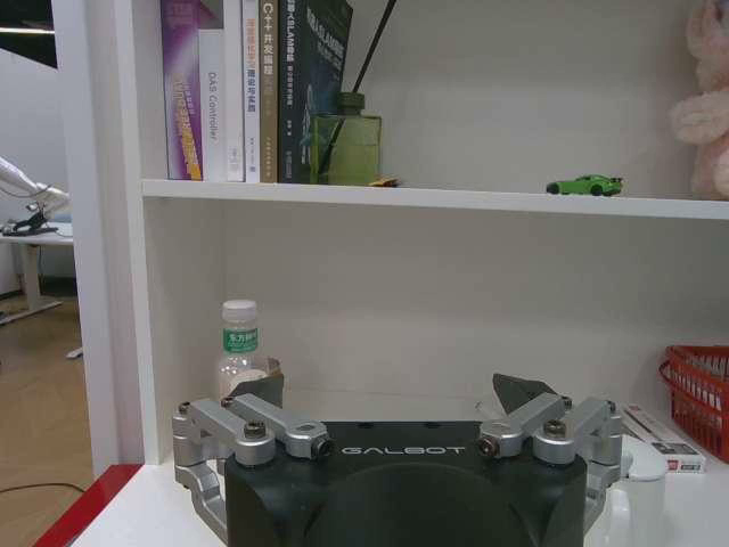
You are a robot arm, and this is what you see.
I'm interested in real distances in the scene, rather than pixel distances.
Tell me how far it is between the spot at <16, 291> and the spot at <100, 301>. Roughly is fine.
433 centimeters
Any idea how far the spot at <701, 285> is from the spot at <23, 343>? Roughly is fine.
367 centimeters
Could you estimate how far the spot at <145, 378> is from the camera? Roughly is fine.
53 centimeters
is the spot at <23, 343> more distant from the lens than the spot at <100, 301>
Return a boolean.
true
Distance of the spot at <109, 252> from the lens? Roughly is fine.
76 centimeters
Any idea how far the spot at <109, 252> is from the spot at <607, 380>? Roughly is fine.
87 centimeters
Please compare the spot at <16, 291> and the spot at <701, 285> and say which is nearer to the camera.
the spot at <701, 285>
Estimate the camera's range to the spot at <607, 380>. Roughly is fine.
75 centimeters
